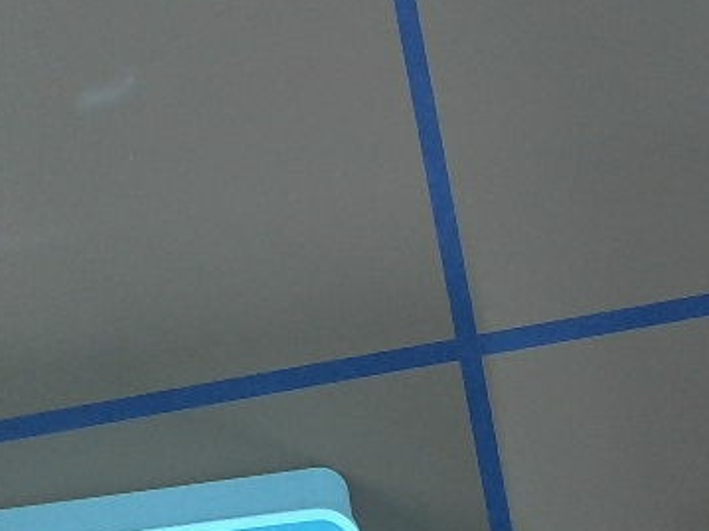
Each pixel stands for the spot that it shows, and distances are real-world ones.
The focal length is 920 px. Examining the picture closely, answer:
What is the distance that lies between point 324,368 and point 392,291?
47mm

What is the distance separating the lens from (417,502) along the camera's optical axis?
42.5cm

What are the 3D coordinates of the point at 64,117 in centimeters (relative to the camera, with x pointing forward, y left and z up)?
(42.3, 13.3, 6.8)

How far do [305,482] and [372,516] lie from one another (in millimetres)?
52

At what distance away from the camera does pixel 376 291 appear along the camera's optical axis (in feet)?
1.387

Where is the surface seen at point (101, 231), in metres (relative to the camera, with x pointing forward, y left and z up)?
(0.424, 0.116, 0.016)

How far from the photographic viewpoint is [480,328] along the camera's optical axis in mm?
423

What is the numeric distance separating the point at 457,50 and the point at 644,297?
14.3cm

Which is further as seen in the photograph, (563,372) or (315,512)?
(563,372)

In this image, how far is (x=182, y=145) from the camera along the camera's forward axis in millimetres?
422

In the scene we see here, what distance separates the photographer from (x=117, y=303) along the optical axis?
42.5 cm

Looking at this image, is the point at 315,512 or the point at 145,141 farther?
the point at 145,141

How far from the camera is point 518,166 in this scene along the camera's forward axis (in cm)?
42.0

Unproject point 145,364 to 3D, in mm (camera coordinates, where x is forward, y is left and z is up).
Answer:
(426, 96, -45)

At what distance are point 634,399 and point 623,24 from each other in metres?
0.174

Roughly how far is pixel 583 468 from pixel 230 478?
16.2 centimetres

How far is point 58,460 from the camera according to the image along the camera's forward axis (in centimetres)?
42.7

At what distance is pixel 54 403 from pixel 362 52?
214mm

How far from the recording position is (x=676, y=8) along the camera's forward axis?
416 mm

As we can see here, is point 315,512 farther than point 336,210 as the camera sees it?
No

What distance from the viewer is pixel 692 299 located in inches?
16.56
